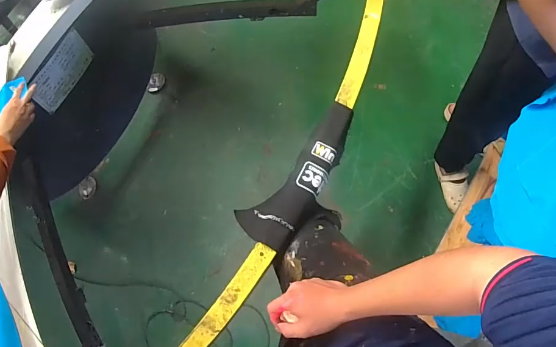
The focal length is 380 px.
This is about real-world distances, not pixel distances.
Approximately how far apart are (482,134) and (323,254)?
22.28 inches

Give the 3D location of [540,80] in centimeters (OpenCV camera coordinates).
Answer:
(49.0, -18.9, 57.1)

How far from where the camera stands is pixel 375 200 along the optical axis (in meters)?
1.362

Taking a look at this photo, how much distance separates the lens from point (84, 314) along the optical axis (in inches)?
36.39

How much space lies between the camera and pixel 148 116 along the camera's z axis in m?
1.543

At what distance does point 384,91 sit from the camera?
1.517 metres

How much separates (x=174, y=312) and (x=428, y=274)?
3.711 feet

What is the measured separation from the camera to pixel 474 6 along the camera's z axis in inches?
64.76

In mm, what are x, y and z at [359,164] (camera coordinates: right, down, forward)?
(309, -34, 1401)

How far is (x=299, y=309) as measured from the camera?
0.525 meters

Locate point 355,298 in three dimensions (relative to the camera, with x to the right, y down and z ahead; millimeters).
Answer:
(102, 173, 486)

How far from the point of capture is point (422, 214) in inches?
52.84

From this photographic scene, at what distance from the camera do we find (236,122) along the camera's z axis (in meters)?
1.521

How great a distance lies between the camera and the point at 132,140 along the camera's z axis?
60.47 inches

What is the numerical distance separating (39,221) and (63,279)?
7.88 inches

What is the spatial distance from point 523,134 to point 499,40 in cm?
22.1
